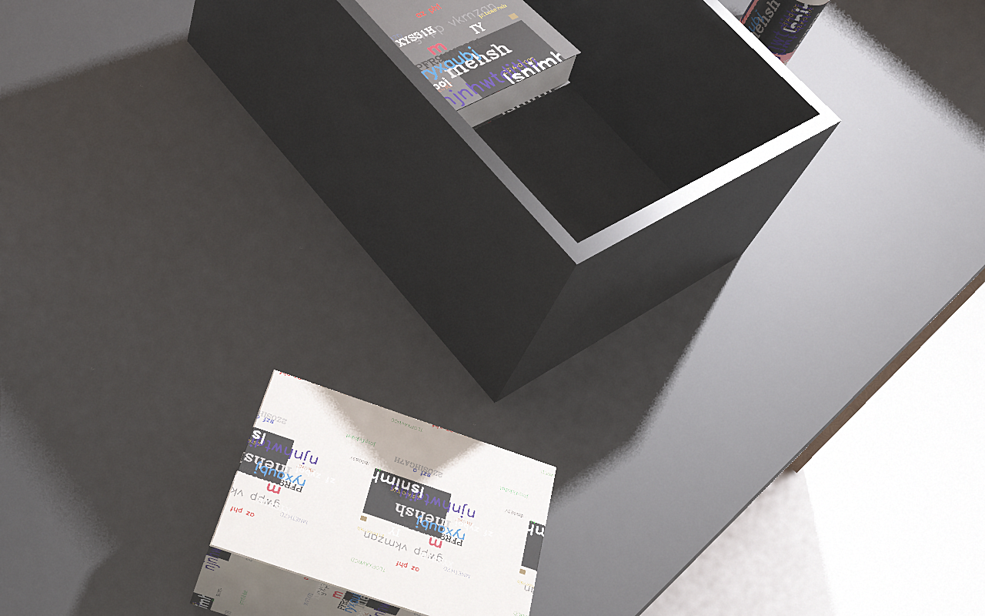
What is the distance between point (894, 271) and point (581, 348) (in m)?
0.347

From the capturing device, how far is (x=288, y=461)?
0.832 meters

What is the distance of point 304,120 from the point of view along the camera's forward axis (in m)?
1.044

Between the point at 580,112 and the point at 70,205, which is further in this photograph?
the point at 580,112

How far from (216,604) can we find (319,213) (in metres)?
0.339

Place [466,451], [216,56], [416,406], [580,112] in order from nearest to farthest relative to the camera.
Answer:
1. [466,451]
2. [416,406]
3. [216,56]
4. [580,112]

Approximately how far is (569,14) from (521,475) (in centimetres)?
49.0

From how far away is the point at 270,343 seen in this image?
0.977 m

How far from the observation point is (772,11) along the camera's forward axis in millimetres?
1247

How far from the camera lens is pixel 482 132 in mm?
1166

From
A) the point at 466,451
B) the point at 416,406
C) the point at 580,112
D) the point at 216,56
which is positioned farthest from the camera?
the point at 580,112

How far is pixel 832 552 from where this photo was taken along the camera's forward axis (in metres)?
2.056

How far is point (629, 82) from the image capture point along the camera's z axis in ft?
3.879

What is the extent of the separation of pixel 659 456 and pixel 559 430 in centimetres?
8.0

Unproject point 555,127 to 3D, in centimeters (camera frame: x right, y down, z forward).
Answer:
(5.5, -15.8, 119.9)

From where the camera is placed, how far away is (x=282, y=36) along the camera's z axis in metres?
1.021

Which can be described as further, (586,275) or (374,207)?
(374,207)

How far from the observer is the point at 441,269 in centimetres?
99.1

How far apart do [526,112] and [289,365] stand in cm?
35.5

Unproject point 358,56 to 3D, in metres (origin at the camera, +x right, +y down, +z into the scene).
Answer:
(-0.094, -0.176, 0.962)

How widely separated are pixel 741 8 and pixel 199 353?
692mm

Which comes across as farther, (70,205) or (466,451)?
(70,205)

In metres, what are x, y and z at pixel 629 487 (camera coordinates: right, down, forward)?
(0.100, 0.131, 1.002)
